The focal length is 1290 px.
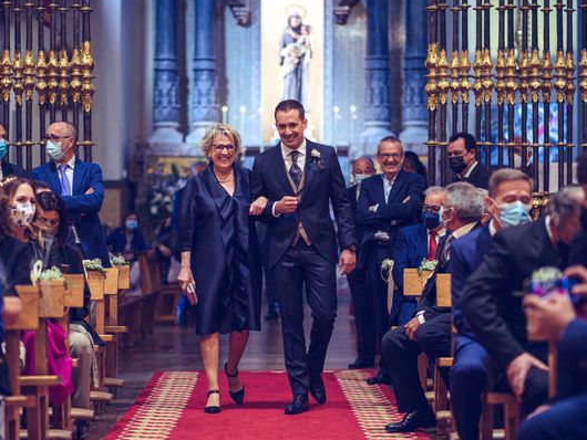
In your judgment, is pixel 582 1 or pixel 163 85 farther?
pixel 163 85

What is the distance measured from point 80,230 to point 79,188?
11.7 inches

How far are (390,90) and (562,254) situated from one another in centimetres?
1353

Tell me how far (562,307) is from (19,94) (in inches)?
242

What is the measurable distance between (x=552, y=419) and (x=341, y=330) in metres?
9.40

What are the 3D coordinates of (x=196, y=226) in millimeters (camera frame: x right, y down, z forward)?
(-600, 38, 7992)

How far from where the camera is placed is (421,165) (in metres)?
10.8

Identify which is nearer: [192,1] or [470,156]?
[470,156]

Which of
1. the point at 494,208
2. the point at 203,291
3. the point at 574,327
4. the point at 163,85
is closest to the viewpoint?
the point at 574,327

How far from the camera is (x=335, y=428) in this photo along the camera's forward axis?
283 inches

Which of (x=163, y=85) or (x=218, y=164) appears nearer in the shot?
(x=218, y=164)

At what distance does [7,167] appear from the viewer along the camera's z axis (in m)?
8.63

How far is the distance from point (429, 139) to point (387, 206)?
0.57 m

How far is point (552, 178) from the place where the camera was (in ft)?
42.8

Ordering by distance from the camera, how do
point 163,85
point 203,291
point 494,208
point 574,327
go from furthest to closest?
1. point 163,85
2. point 203,291
3. point 494,208
4. point 574,327

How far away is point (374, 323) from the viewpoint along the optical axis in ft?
32.4

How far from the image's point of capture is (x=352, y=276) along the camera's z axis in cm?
986

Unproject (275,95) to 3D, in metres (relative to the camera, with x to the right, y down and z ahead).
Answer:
(-0.27, -1.85, 19.15)

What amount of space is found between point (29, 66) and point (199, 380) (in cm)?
261

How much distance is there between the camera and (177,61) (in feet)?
60.9

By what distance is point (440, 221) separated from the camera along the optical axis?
828 centimetres

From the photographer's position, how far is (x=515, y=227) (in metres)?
5.19

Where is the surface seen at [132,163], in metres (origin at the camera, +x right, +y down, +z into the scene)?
(-2.25, -0.80, 18.04)
